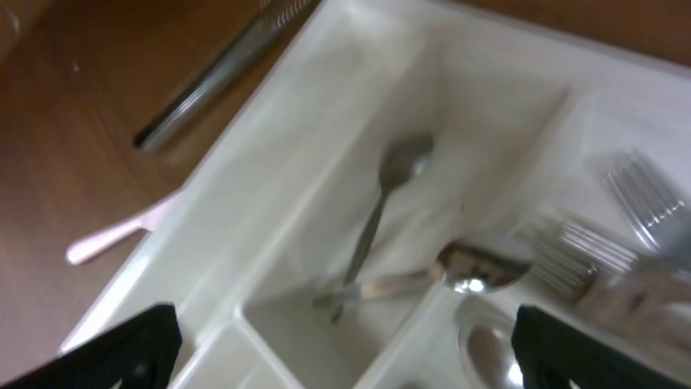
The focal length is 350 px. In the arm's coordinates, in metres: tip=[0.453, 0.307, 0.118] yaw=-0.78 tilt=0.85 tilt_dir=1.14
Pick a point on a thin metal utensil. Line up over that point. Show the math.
Thin metal utensil: at (646, 196)
Spot straight below the gripper: (405, 322)
Offset right in the picture ≈ 0.120 m
Offset up in the picture ≈ 0.061 m
Picture right, in the arm's axes = (cos(yaw), sin(yaw)) = (cos(-0.78), sin(-0.78)) = (0.711, -0.703)
Picture up, in the arm's axes = (-sin(yaw), cos(yaw)) = (0.703, 0.711)
Move = offset right * picture right + offset up * picture up = 0.120 * (0.711, -0.703) + 0.061 * (0.703, 0.711) = (0.128, -0.041) m
Goal = tip + move = (0.453, 0.307) + (0.128, -0.041) = (0.581, 0.266) m
Distance to move = sqrt(0.128^2 + (-0.041)^2) = 0.134 m
Already lined up (within 0.02 m)? 0.134 >= 0.02, so no
